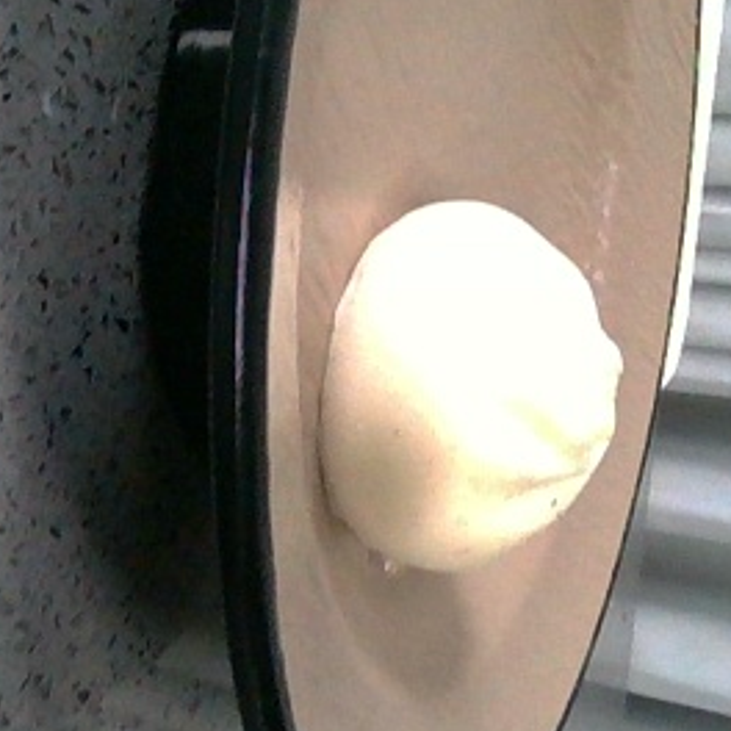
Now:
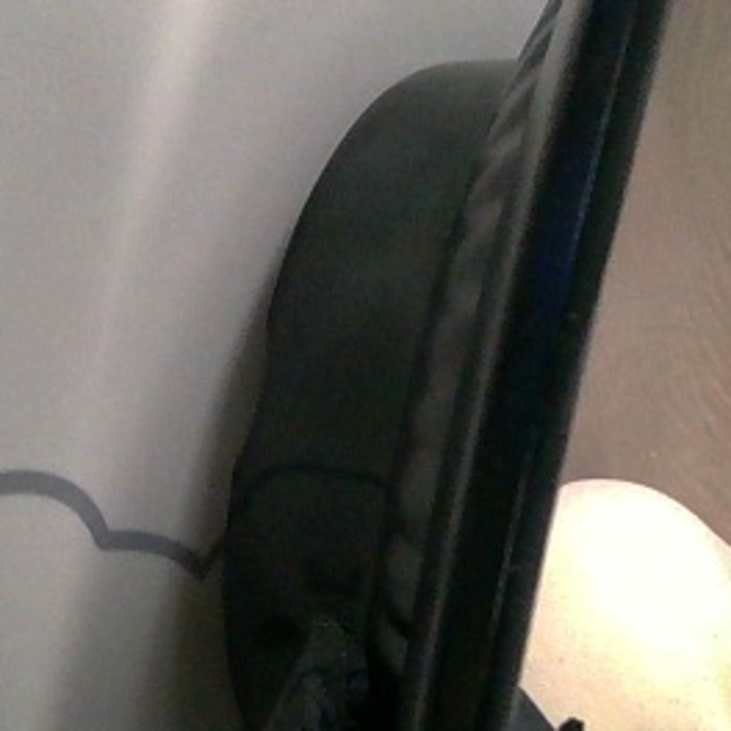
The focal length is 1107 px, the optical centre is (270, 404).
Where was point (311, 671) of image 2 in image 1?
on the gripper
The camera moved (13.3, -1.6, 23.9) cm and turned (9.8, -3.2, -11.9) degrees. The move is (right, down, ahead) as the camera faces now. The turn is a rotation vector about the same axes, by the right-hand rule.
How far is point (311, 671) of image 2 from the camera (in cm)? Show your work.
Match in image 1: it moves with the camera, so can't triangulate
Depth ≈ 8.9 cm
